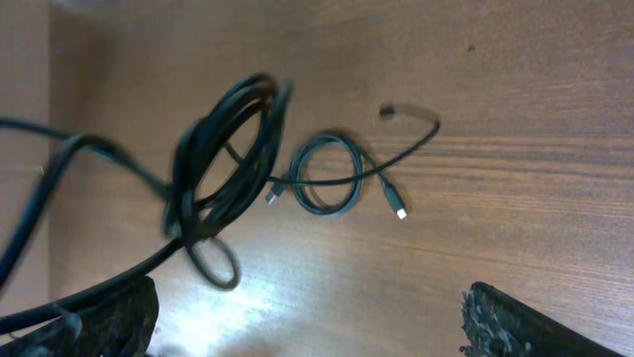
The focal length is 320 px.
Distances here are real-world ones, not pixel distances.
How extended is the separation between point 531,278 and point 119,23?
73.9cm

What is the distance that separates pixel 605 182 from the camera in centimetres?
22.8

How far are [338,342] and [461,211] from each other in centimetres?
19.3

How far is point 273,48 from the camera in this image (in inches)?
15.53

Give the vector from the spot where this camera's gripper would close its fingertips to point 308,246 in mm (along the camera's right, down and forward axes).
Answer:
(-6, 43, 272)

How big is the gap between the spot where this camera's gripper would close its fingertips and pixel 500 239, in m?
0.229

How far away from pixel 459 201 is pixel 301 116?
0.627 ft

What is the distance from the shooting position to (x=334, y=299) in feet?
1.147

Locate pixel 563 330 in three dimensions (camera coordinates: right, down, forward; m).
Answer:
(0.051, 0.031, 0.065)

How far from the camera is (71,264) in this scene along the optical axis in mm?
712

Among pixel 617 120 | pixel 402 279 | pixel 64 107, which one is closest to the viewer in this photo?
pixel 617 120

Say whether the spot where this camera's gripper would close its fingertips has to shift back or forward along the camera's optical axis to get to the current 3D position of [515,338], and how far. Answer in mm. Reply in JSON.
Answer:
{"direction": "back", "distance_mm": 23}

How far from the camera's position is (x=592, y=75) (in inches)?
9.11

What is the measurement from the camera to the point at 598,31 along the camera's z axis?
230 millimetres

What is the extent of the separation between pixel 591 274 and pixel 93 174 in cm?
78.2

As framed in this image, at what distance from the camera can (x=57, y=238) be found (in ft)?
2.475

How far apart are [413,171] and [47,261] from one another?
0.912 m

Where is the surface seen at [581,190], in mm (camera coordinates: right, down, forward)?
(198, 9, 235)

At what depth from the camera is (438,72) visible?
0.950 feet

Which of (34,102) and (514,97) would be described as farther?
(34,102)

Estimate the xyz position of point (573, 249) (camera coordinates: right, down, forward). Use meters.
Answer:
(0.193, 0.053, 0.238)

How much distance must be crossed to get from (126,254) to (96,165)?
0.657ft

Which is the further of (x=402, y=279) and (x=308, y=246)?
(x=308, y=246)

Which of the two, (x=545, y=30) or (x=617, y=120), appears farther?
(x=545, y=30)

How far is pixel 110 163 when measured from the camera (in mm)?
612

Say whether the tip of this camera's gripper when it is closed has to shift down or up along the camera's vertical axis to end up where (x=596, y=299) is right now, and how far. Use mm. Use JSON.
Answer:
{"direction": "down", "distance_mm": 53}

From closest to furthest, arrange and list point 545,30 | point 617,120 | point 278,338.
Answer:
1. point 617,120
2. point 545,30
3. point 278,338
